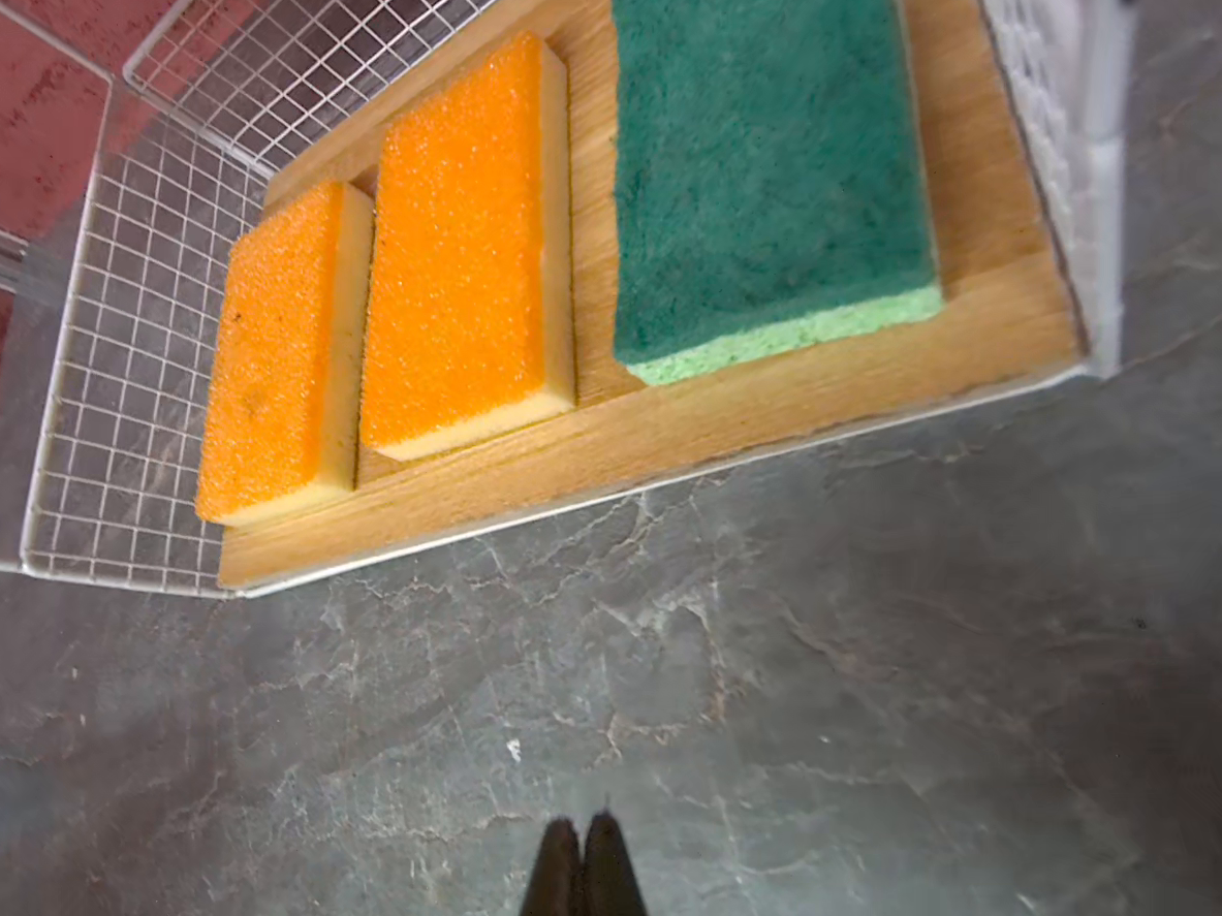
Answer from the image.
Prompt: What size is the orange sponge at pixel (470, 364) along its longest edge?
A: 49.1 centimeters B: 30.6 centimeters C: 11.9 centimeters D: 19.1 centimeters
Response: C

